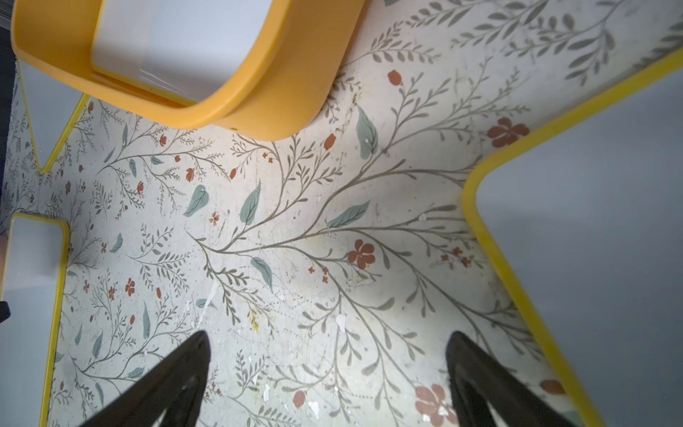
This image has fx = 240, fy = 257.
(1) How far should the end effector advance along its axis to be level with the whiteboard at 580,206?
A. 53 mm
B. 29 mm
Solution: B.
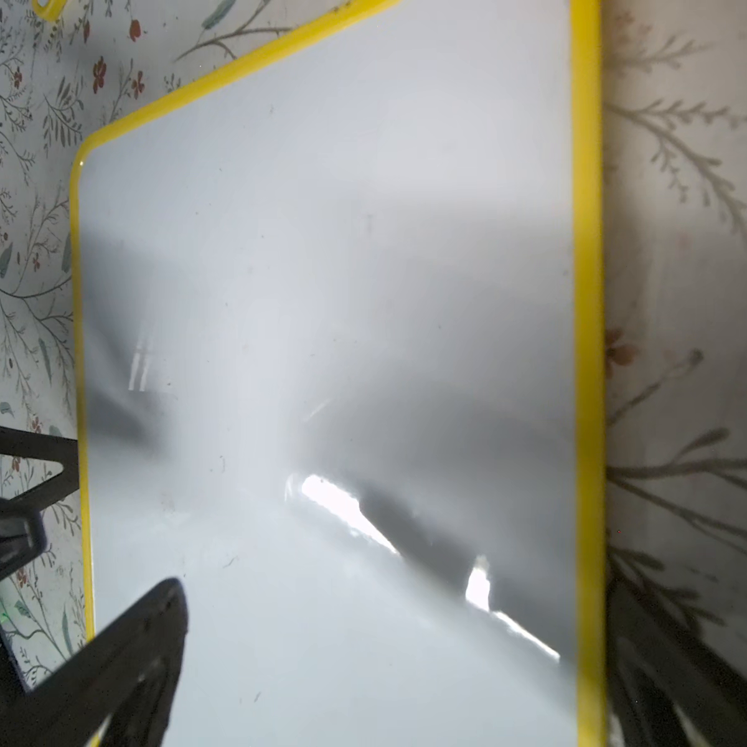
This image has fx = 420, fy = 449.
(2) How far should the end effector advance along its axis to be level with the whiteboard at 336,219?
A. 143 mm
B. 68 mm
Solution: B.
